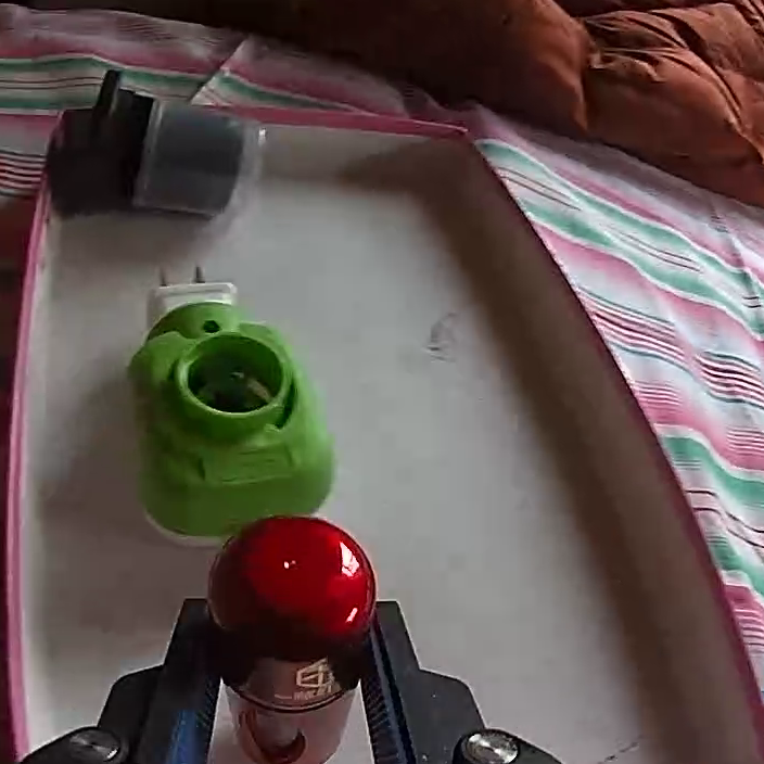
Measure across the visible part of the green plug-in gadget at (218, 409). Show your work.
True span ≈ 4.5 cm
Opposite edges: (137, 417), (316, 400)
Span in the image = √((316 - 137)² + (417 - 400)²) = 180 px
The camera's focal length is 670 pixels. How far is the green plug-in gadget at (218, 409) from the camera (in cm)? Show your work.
Distance from the camera = focal length × true span / span in the image = 670 × 4.5 / 180 = 16.8 cm
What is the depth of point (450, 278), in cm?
26.4
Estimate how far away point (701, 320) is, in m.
0.303
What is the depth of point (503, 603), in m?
0.185
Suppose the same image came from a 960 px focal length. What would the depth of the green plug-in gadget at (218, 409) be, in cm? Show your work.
Distance from the camera = focal length × true span / span in the image = 960 × 4.5 / 180 = 24.0 cm
